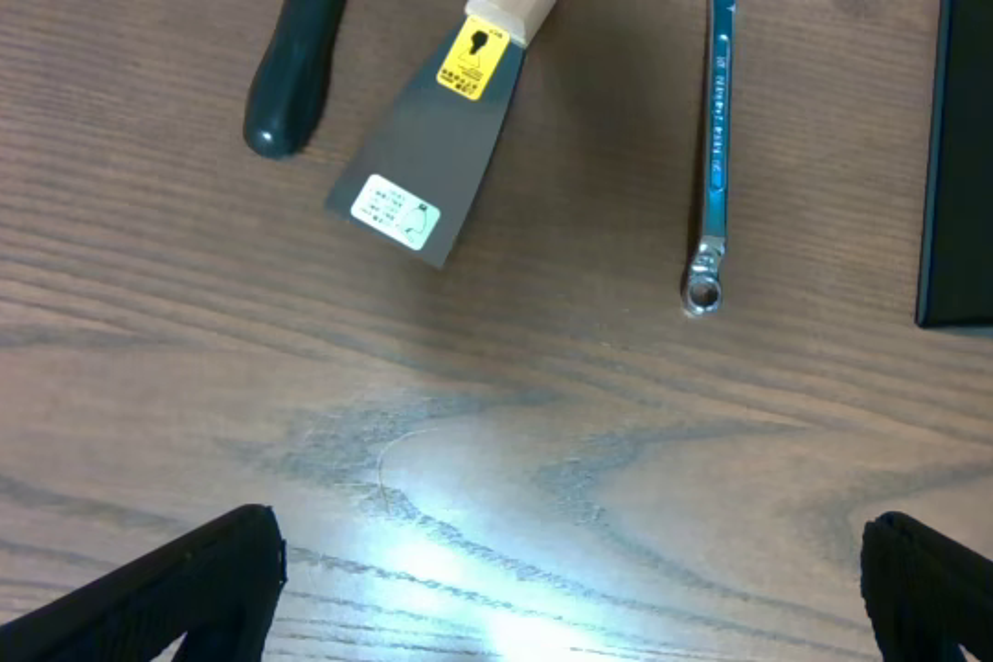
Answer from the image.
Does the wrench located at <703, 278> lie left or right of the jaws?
right
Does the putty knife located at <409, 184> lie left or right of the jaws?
left
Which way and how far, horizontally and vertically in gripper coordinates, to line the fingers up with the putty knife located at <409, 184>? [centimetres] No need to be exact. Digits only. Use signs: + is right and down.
(-6, -2)
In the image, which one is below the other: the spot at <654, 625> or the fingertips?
the spot at <654, 625>
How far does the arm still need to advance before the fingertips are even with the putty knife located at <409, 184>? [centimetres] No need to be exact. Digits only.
16
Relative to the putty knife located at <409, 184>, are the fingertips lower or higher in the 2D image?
lower
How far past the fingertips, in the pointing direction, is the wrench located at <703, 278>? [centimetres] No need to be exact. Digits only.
15
